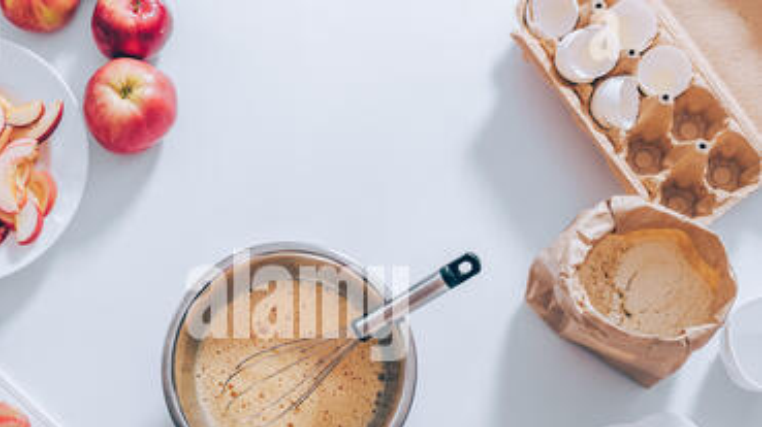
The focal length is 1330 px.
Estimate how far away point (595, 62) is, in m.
1.056
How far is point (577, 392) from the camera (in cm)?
107.9
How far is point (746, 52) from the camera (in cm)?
110.8
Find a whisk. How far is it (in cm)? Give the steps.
Location: (333, 347)
Edge pixels: (228, 409), (480, 260)
Apparent span = sqrt((480 - 228)^2 + (409 - 260)^2) = 293 px
Physical span ≈ 22.4 cm
Depth = focal length * physical span / apparent span = 1330 * 22.4 / 293 = 101.7 cm
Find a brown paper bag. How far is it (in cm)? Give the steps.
Location: (599, 326)
Edge pixels: (533, 263), (725, 318)
Apparent span = sqrt((725 - 533)^2 + (318 - 263)^2) = 200 px
Physical span ≈ 15.0 cm
Depth = focal length * physical span / apparent span = 1330 * 15.0 / 200 = 99.8 cm
